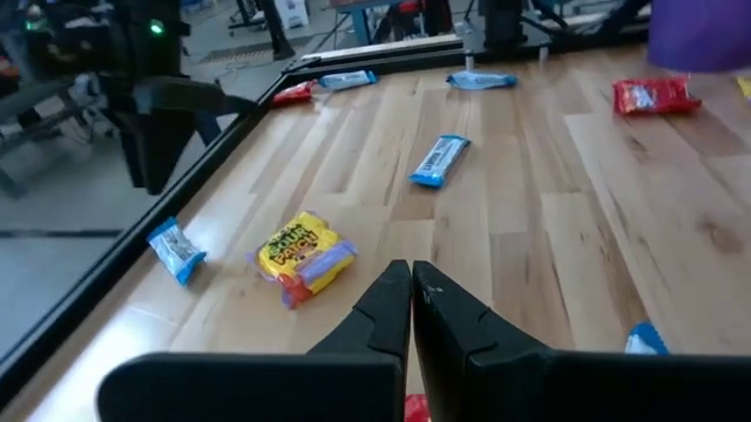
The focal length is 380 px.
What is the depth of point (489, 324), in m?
0.07
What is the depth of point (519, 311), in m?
0.24
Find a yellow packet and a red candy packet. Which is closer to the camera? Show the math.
Yellow packet: at (300, 259), depth ≈ 28.8 cm
Red candy packet: at (642, 95), depth ≈ 40.1 cm
Compare the depths: 28.8 < 40.1
Closer to the camera: yellow packet
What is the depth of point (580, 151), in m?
0.36
